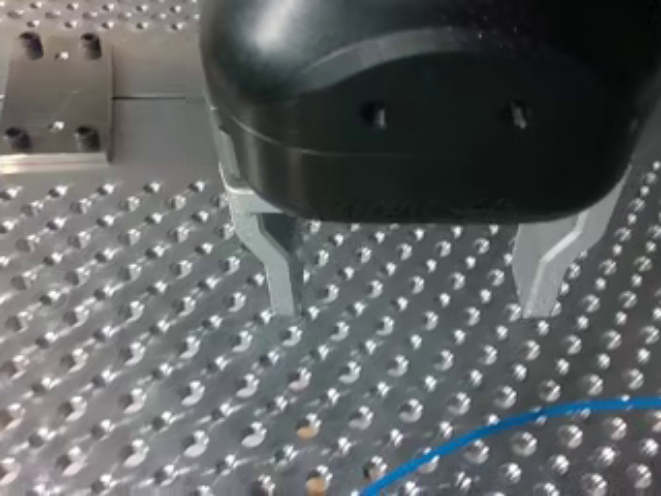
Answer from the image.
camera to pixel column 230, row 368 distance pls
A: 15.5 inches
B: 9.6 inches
B: 9.6 inches
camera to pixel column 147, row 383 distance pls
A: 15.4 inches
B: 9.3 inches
B: 9.3 inches
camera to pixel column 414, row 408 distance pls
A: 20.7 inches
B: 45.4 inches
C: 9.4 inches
C: 9.4 inches
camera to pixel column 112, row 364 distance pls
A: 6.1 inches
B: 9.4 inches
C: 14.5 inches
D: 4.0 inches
B: 9.4 inches
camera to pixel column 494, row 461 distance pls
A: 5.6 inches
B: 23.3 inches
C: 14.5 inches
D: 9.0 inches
D: 9.0 inches
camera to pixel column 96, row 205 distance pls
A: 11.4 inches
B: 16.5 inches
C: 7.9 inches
A: 11.4 inches
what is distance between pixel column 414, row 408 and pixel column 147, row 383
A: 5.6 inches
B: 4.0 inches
B: 4.0 inches
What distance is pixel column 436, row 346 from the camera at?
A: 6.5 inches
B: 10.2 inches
B: 10.2 inches
